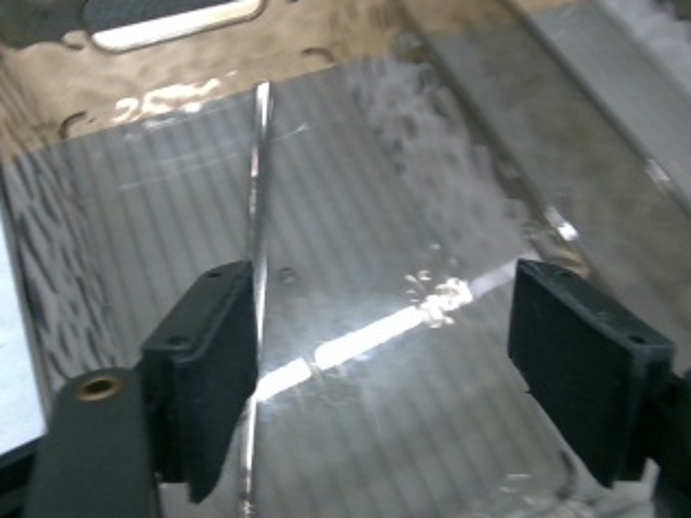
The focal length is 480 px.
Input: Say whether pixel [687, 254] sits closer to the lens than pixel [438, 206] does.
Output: yes
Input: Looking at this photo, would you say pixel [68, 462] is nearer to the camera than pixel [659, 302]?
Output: yes
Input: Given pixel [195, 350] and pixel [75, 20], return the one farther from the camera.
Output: pixel [75, 20]
